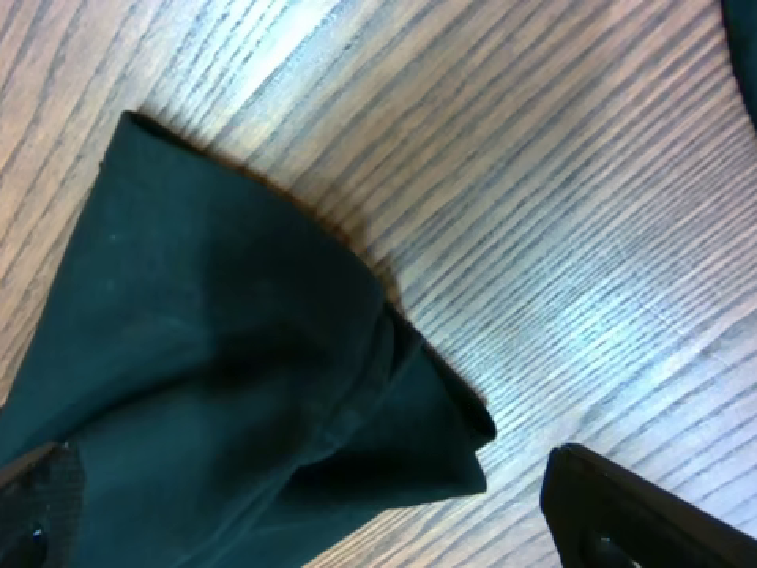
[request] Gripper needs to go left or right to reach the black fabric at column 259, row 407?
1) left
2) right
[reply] 1
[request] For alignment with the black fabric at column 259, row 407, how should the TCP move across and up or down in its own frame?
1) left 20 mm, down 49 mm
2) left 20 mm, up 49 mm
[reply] 1
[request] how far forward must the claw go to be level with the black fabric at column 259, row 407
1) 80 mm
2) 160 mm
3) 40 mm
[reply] 1
